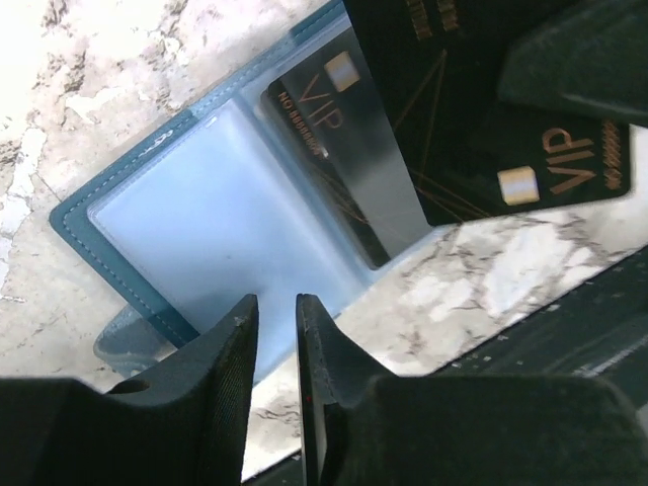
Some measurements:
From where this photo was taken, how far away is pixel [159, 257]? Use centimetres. 15.3 cm
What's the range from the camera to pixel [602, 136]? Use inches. 4.0 in
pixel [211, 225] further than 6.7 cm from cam yes
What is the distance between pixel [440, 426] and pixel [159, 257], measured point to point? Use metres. 0.139 m
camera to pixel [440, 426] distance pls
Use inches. 1.3 in
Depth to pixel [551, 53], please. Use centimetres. 9.4 cm
